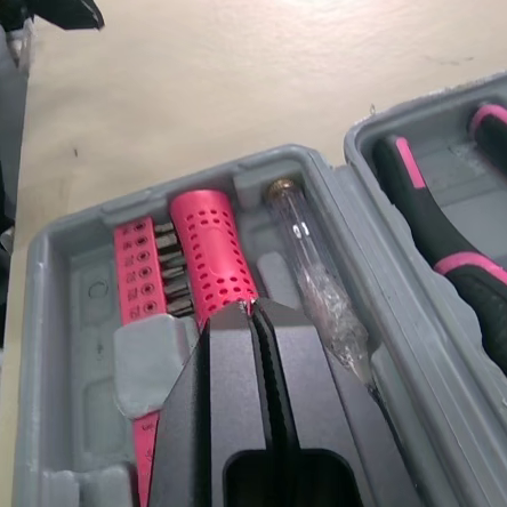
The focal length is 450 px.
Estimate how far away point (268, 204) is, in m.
0.169
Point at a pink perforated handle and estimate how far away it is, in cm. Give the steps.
Location: (201, 214)
Edges: (186, 261), (240, 245)
Apparent span = sqrt((240 - 186)**2 + (261 - 245)**2) = 56 px
Physical span ~ 1.9 cm
Depth = focal length * physical span / apparent span = 450 * 1.9 / 56 = 15.3 cm
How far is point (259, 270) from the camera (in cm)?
15.5
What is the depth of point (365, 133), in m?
0.170
